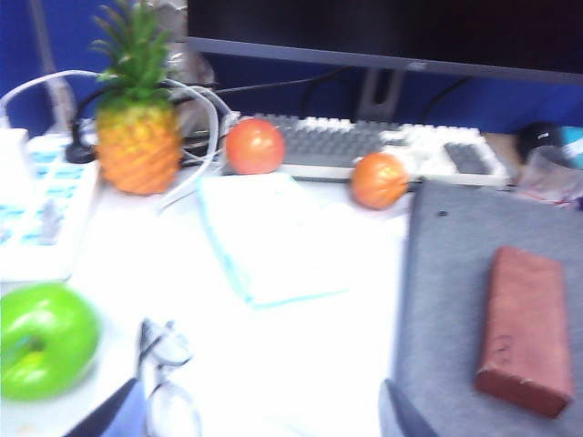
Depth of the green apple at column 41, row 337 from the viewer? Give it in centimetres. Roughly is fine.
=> 28 cm
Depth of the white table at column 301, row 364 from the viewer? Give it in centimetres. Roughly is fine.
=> 36 cm
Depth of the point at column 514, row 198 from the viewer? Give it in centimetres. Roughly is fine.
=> 58 cm
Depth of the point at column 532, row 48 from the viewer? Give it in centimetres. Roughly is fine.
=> 59 cm
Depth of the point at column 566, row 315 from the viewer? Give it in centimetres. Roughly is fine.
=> 37 cm
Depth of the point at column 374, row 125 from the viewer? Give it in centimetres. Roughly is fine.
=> 70 cm
